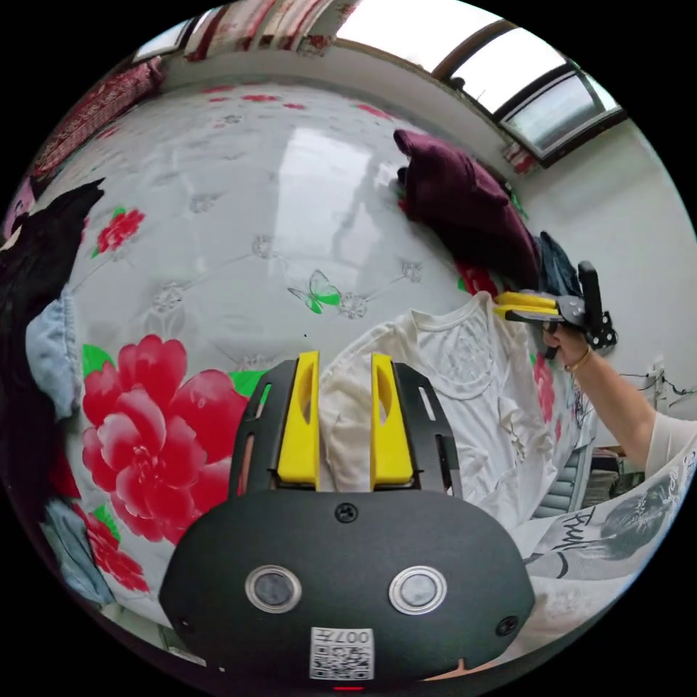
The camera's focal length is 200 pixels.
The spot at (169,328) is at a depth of 0.163 meters.
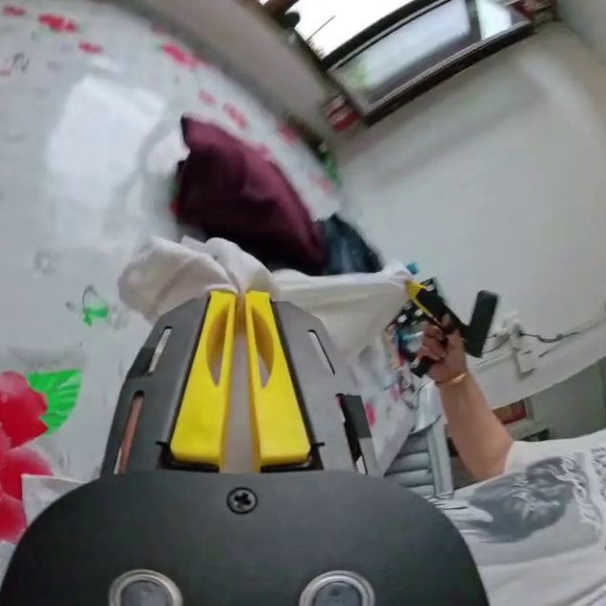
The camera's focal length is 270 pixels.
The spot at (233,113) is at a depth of 1.079 meters.
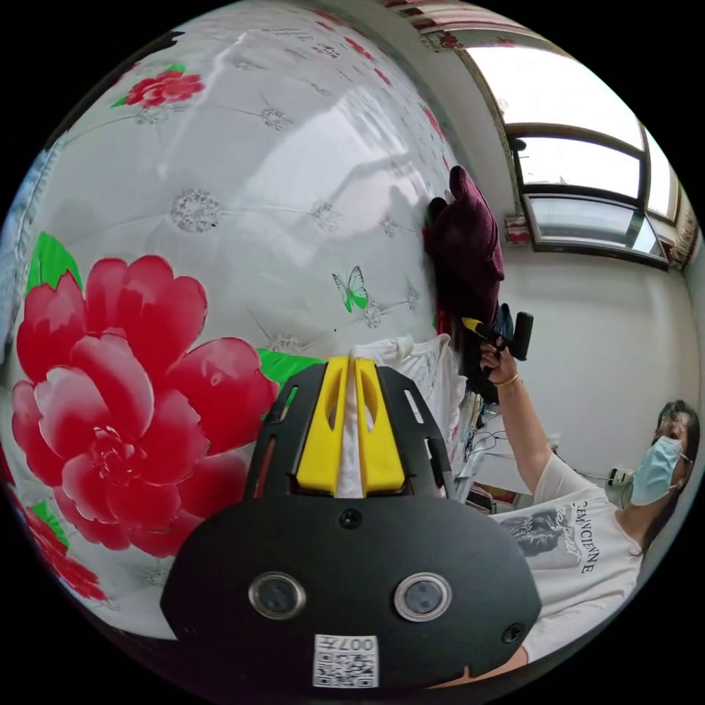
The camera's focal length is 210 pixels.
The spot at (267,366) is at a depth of 0.163 meters.
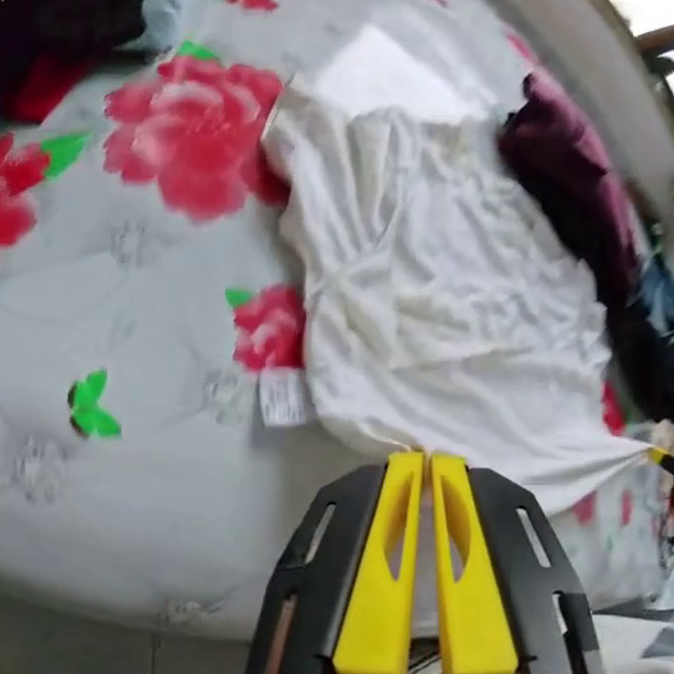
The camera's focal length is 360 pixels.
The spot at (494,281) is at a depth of 0.503 meters.
